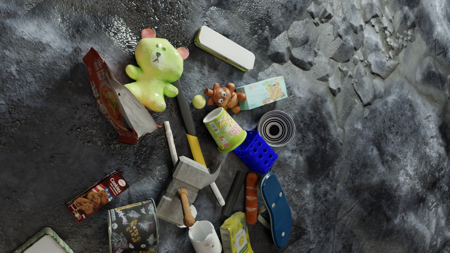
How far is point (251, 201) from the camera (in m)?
1.017
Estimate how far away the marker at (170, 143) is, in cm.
90.5
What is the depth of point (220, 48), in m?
0.968
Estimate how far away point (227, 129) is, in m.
0.896
